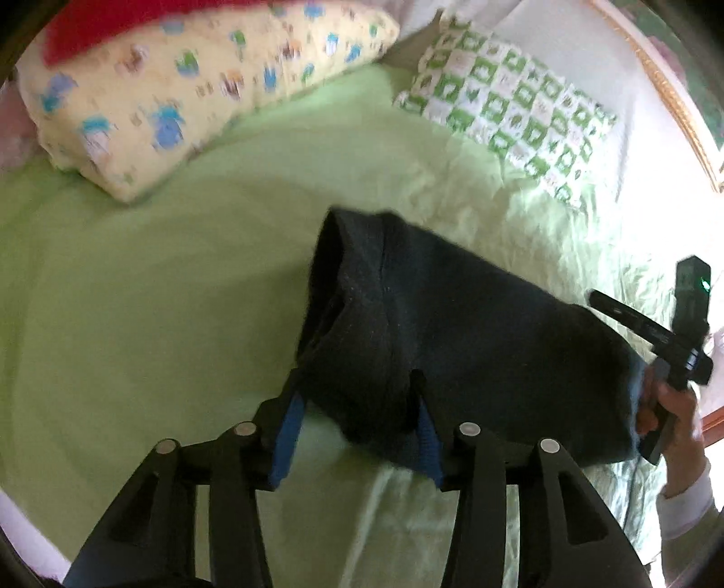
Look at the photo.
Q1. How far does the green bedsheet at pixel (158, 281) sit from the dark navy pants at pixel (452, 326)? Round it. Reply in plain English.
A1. Approximately 19 cm.

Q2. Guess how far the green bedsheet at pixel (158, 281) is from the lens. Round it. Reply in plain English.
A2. It's about 14 cm away.

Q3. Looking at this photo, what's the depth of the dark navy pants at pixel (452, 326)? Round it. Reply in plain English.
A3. I'd say 17 cm.

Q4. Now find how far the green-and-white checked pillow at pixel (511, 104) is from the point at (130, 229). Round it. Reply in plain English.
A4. It comes to 48 cm.

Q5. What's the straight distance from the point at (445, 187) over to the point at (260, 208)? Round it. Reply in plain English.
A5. Best guess: 19 cm.

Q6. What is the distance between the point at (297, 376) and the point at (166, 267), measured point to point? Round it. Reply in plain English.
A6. The distance is about 12 cm.

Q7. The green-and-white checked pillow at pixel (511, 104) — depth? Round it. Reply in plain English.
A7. Approximately 29 cm.

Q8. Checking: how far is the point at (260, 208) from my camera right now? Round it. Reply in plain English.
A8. The camera is 19 cm from the point at (260, 208).

